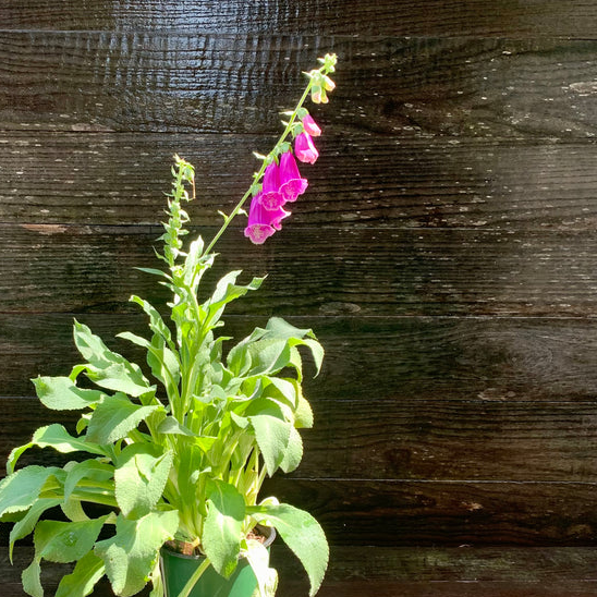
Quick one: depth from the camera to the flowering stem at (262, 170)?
1.61 m
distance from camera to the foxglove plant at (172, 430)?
1.60 m
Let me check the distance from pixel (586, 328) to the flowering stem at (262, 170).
0.79 m
